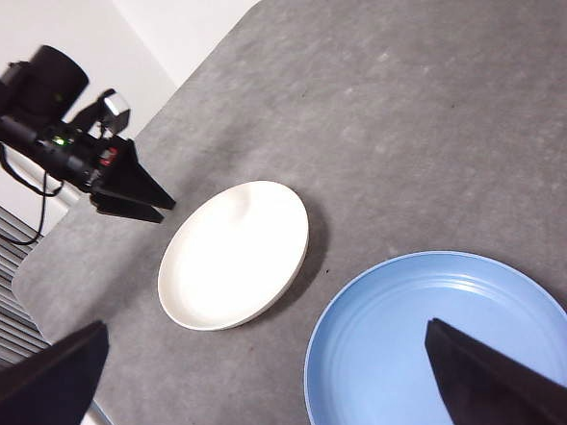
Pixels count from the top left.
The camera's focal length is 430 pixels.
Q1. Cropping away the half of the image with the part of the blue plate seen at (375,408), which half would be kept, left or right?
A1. left

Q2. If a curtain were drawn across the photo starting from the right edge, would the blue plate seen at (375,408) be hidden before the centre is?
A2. yes

